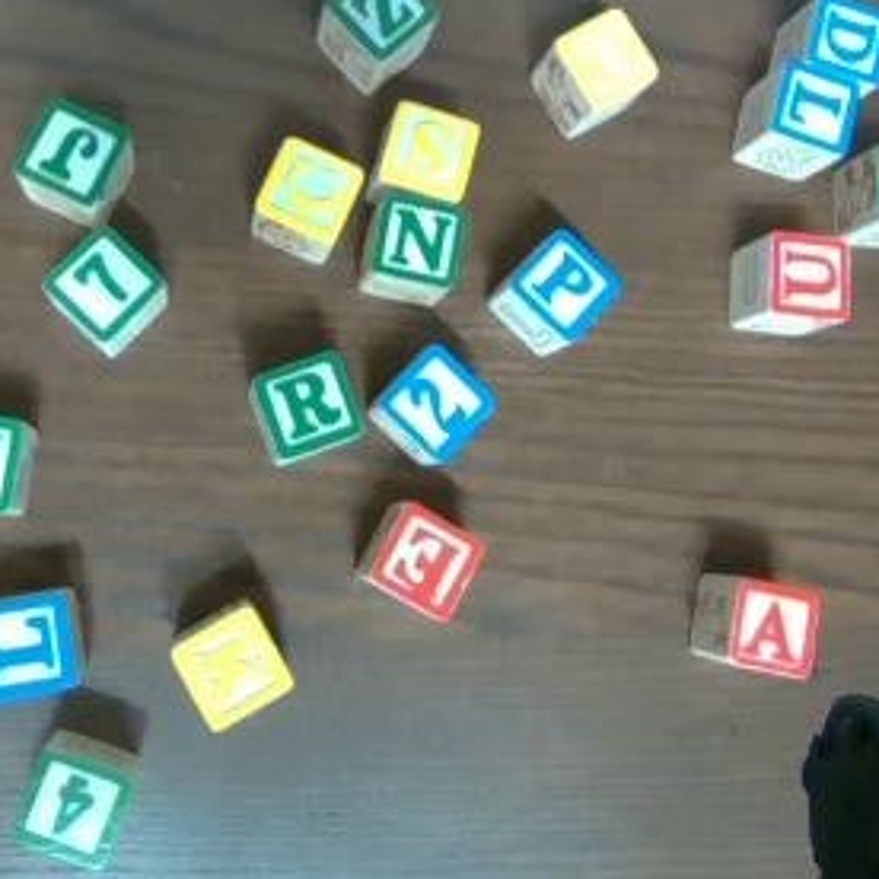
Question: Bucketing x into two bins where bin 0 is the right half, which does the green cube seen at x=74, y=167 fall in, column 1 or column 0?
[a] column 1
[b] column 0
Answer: a

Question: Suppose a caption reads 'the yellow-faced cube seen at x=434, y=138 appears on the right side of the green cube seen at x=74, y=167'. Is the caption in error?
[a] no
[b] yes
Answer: a

